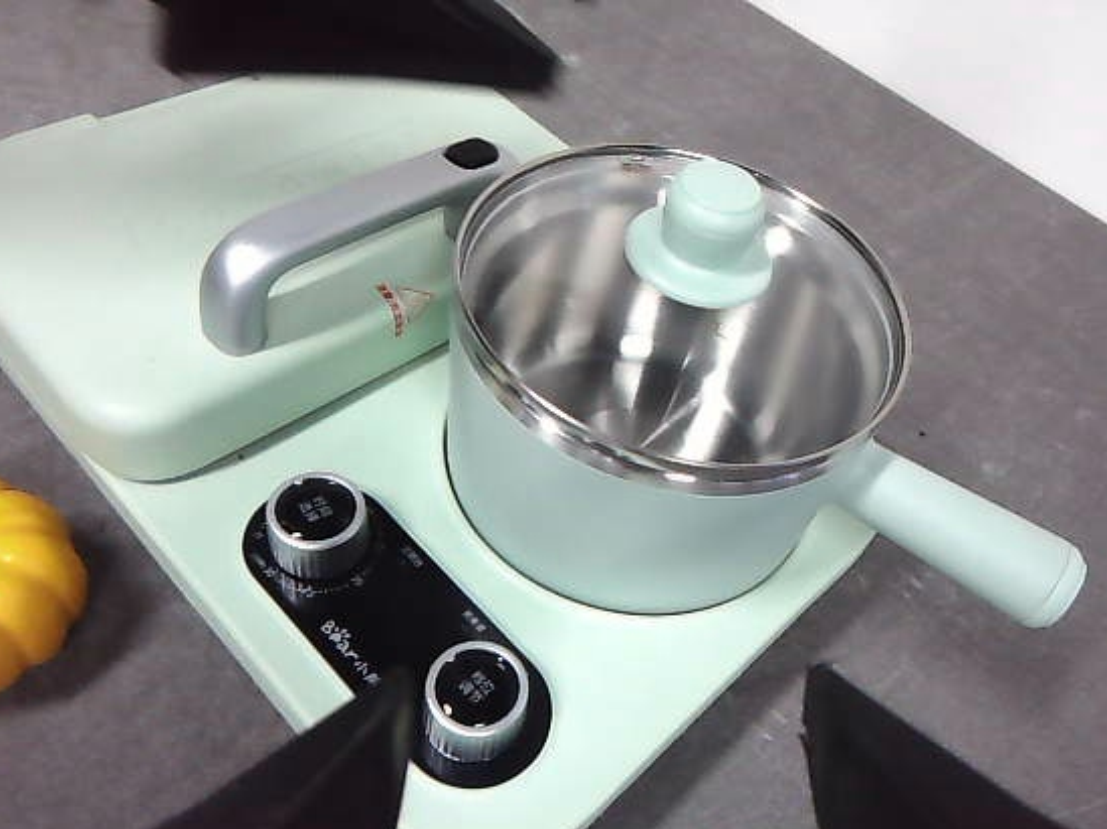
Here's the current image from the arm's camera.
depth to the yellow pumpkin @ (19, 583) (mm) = 311
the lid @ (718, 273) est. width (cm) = 10.3
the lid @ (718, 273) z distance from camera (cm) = 28.4
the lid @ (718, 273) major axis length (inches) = 6.0
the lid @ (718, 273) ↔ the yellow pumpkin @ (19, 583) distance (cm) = 25.7
